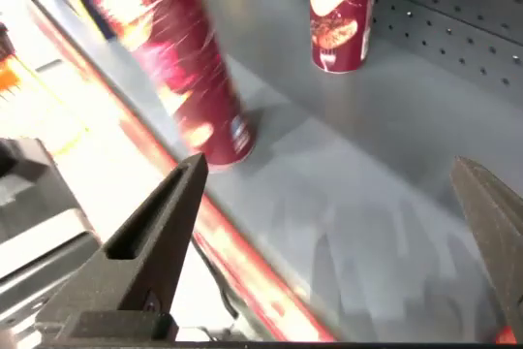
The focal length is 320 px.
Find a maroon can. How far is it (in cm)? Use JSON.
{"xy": [339, 15], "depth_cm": 33.5}
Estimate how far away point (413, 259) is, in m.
0.26
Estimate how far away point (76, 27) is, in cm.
50.6
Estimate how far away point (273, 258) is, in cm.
26.5
